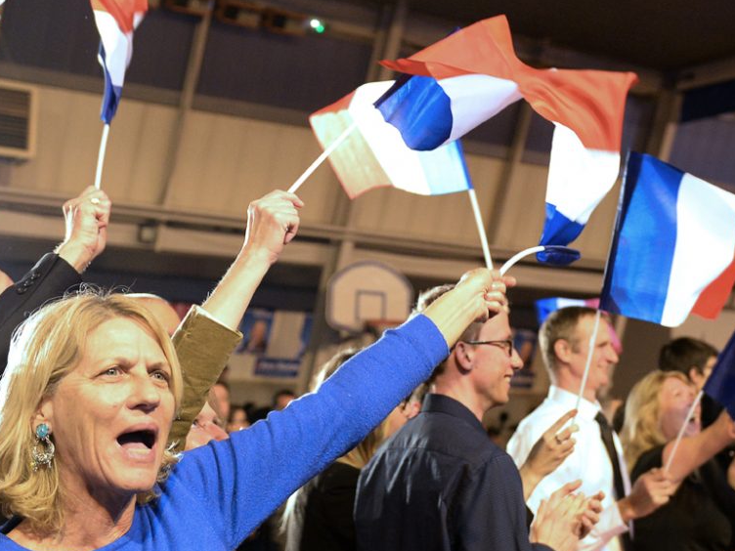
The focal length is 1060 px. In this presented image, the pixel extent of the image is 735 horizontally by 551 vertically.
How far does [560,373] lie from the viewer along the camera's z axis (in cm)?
360

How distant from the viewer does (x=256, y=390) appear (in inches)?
370

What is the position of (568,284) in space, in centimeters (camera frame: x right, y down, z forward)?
(193, 9, 1015)

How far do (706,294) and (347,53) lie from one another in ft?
19.0

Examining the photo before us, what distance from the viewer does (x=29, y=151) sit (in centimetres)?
735

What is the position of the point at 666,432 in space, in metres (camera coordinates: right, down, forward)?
(1.22, 0.64, 4.30)

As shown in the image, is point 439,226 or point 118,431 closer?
point 118,431

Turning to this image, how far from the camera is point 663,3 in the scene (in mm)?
8316

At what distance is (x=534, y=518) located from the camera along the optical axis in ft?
9.02

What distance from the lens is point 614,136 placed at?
9.33ft

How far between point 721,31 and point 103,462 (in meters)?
8.46

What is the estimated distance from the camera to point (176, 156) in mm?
8132

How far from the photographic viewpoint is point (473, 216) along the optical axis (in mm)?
9390

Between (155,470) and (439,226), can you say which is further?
(439,226)

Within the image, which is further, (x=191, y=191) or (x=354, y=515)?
(x=191, y=191)

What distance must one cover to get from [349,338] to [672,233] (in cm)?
561

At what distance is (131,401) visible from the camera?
4.99 feet

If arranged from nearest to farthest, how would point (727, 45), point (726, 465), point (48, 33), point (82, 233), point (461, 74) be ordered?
point (82, 233)
point (461, 74)
point (726, 465)
point (48, 33)
point (727, 45)

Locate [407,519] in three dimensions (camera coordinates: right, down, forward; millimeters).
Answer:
(93, 574, 2483)

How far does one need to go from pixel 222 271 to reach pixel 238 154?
98cm

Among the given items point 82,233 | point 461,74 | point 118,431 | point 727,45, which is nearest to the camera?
point 118,431

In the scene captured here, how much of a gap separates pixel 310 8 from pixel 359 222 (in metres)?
1.81

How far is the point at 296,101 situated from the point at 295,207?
21.6ft
